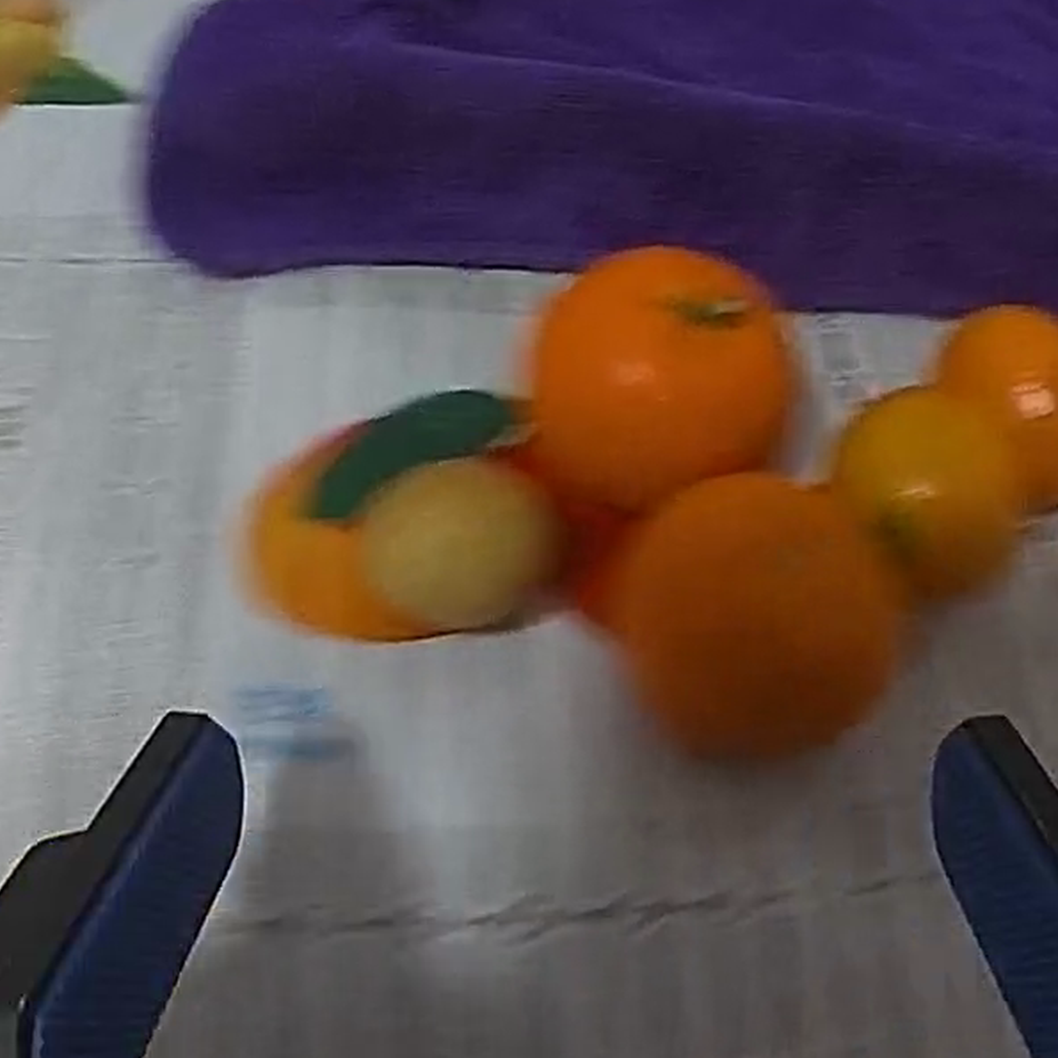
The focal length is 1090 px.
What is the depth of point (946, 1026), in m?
0.125
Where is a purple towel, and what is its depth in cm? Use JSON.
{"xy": [897, 72], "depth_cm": 26.7}
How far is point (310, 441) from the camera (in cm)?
16.9
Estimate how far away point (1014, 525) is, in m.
0.160
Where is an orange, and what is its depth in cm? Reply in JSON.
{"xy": [760, 617], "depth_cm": 13.3}
